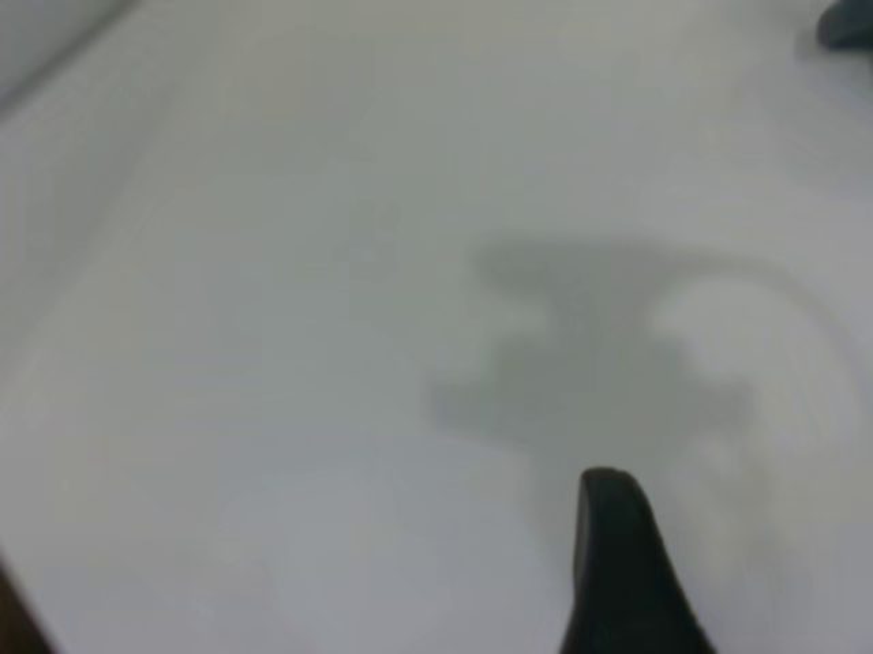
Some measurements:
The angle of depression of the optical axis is 76 degrees.
